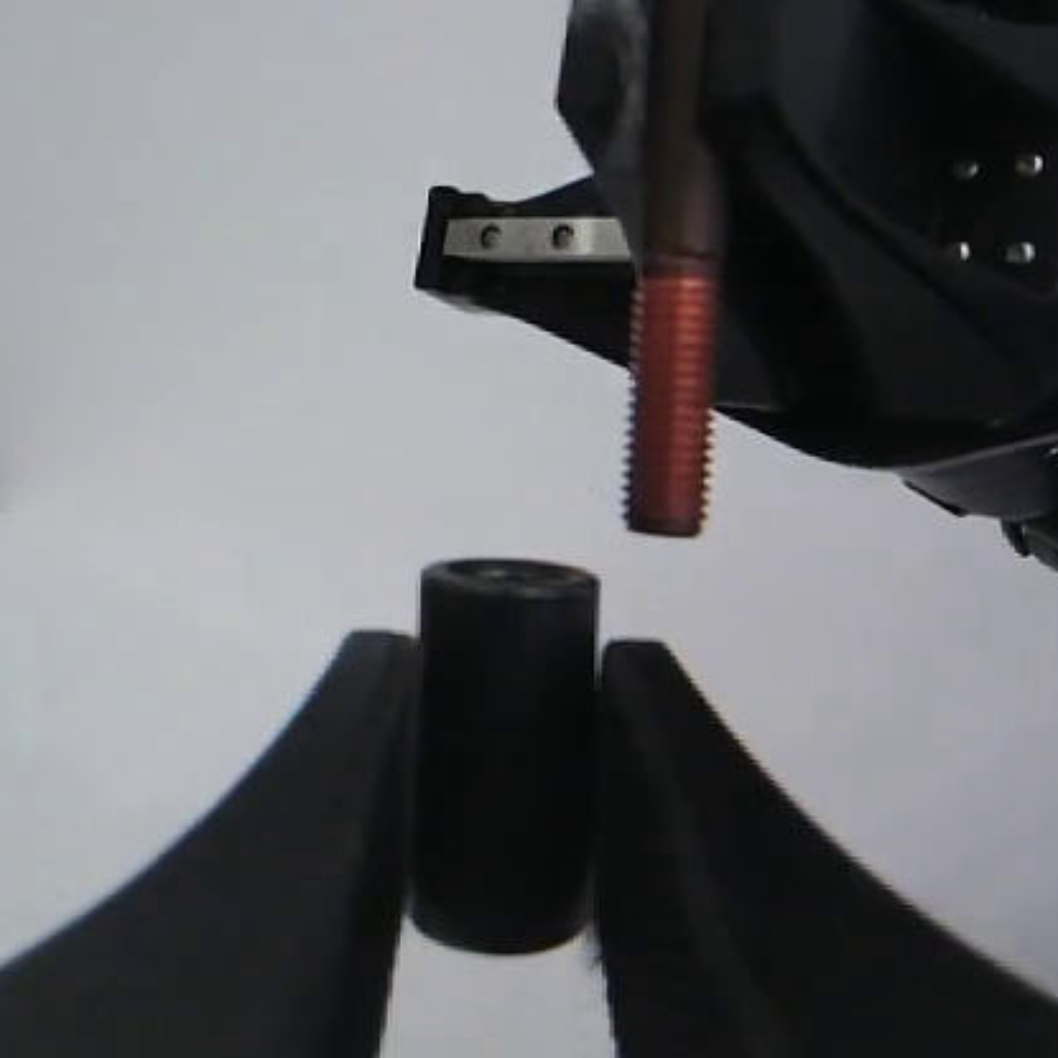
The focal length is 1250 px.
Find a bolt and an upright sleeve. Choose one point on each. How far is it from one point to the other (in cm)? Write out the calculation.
Bolt: at (681, 217), depth ~ 12.9 cm
Upright sleeve: at (503, 755), depth ~ 11.1 cm
Gap across the image ~ 5.3 cm
Depth gap = 12.9 - 11.1 = 1.8 cm
Distance = sqrt(gap across the image**2 + depth gap**2) = sqrt(5.3**2 + 1.8**2) = 5.6 cm
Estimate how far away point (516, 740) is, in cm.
11.1
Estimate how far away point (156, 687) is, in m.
0.699
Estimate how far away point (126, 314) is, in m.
0.801
